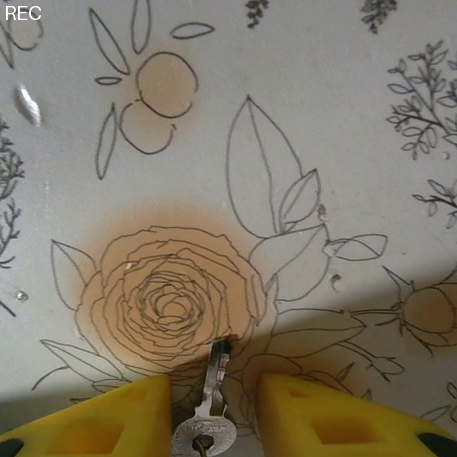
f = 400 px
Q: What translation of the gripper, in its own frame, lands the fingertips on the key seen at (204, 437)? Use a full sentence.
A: In the end effector's own frame, reaching the key seen at (204, 437) takes a move of 0.1 in to the left, 0.4 in down and 0.1 in back.
